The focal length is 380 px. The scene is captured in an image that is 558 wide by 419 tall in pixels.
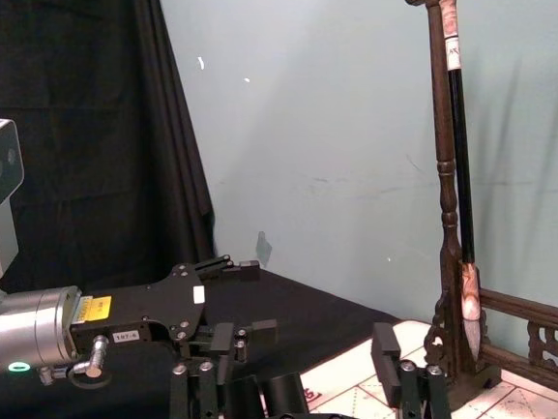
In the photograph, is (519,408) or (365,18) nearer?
(519,408)

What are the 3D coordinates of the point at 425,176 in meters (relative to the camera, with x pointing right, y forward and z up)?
(0.166, 0.429, 0.037)

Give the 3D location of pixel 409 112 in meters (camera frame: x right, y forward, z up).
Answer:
(0.149, 0.431, 0.110)

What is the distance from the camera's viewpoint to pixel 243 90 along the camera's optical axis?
69.8cm

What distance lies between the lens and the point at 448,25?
0.246 meters

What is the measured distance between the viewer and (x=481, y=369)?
12.36 inches

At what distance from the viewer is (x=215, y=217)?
910 mm

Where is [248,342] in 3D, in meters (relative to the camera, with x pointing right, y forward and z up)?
(-0.023, 0.283, -0.099)

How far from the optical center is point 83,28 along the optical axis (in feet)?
2.566

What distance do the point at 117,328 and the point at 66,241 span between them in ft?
1.879

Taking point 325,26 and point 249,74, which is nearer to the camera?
point 325,26

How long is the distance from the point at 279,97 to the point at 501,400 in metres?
0.496

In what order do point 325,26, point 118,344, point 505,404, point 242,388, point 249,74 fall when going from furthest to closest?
point 249,74 > point 325,26 > point 505,404 > point 118,344 > point 242,388

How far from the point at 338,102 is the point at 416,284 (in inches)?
10.18

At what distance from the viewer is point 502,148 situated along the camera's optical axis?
0.353 meters

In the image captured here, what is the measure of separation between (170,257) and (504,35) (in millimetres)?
762

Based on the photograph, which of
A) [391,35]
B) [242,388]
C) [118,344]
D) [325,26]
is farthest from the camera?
[325,26]

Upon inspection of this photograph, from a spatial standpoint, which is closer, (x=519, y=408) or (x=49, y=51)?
(x=519, y=408)

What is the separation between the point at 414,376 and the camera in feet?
0.436

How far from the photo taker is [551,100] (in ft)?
1.026

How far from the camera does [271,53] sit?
611 millimetres

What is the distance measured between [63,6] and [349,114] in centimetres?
64.0

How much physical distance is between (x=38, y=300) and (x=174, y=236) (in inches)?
23.06
